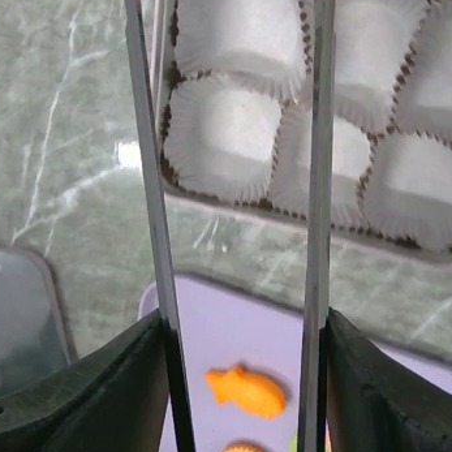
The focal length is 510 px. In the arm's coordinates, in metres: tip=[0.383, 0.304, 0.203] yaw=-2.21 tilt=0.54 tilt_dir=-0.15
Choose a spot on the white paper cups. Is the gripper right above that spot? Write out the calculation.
White paper cups: pixel (228, 26)
Going straight down, the gripper lands at: (333, 182)
Gap right in the image ~ -0.062 m
Gap up in the image ~ 0.081 m
Image right, in the arm's axes = (cos(yaw), sin(yaw)) = (cos(-2.21), sin(-2.21)) = (-0.597, -0.803)
Image up, in the arm's axes = (-sin(yaw), cos(yaw)) = (0.803, -0.597)
Move = gap right * image right + gap up * image up = -0.062 * (-0.597, -0.803) + 0.081 * (0.803, -0.597) = (0.102, 0.001) m
Target = tip + move = (0.383, 0.304) + (0.102, 0.001) = (0.485, 0.305) m
Length of the move = sqrt(0.102**2 + 0.001**2) = 0.102 m
Lined up (within 0.02 m)? 0.102 >= 0.02, so no
